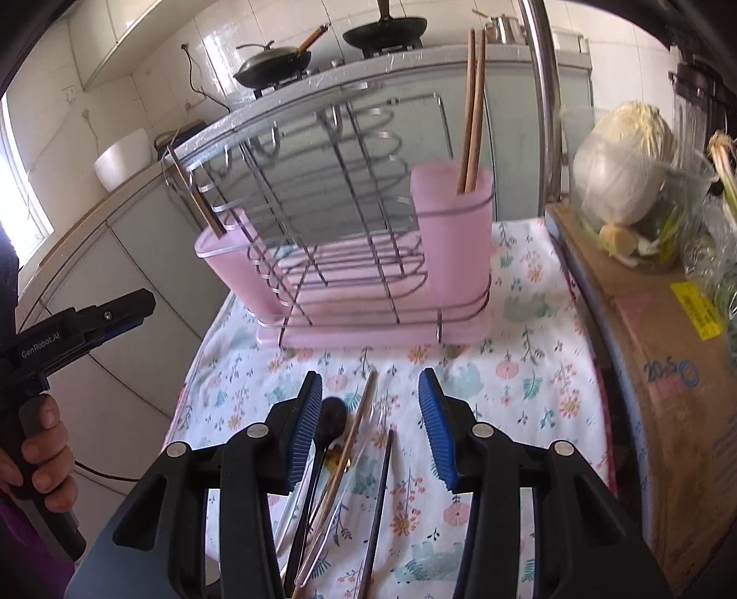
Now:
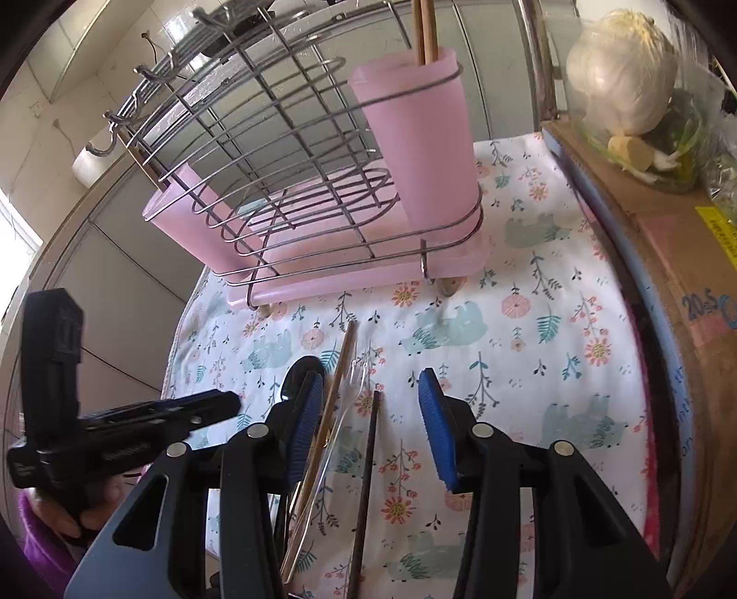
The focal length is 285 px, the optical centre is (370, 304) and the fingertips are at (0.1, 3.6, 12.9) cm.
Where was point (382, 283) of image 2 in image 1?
[401, 343]
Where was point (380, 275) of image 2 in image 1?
[401, 337]
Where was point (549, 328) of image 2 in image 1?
[532, 387]
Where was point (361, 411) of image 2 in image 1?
[377, 445]
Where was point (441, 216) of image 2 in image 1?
[458, 297]
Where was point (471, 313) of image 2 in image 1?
[471, 373]
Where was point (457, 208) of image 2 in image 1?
[472, 292]
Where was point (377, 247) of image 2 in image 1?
[403, 315]
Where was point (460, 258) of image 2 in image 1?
[467, 329]
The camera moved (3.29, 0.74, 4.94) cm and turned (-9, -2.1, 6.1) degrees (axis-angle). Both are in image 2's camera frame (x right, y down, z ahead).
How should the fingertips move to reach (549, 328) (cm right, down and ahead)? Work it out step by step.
In image 1: (532, 387)
Lens distortion: too large to triangulate
Depth ≈ 17.3 cm
Right of the camera ≈ 12.7 cm
Down from the camera ≈ 1.7 cm
From the fingertips = (right, down, depth) - fingertips = (12.7, 1.7, 17.3) - (0.1, 3.6, 12.9) = (12.6, -1.9, 4.4) cm
Between the fingers? no
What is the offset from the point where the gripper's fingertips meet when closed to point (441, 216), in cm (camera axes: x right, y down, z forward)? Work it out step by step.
In image 1: (458, 297)
Lens distortion: small
Without the rotation = (458, 297) rotated by (9, 2.1, -6.1) degrees = (468, 241)
Parallax in x = 468 - 441 = 27 px
Pixels from centre = 468 - 370 = 98 px
Depth = (focal length * move right - pixels from centre * move ahead) / parallax = (285 * 3.29 - 98 * 4.94) / 27 = (937.65 - 484.12) / 27 = 453.53 / 27 = 16.8 cm
Right of the camera ≈ 4.4 cm
Down from the camera ≈ -5.5 cm
From the fingertips = (right, down, depth) - fingertips = (4.4, -5.5, 16.8) - (0.1, 3.6, 12.9) = (4.3, -9.1, 3.9) cm
Between the fingers? no
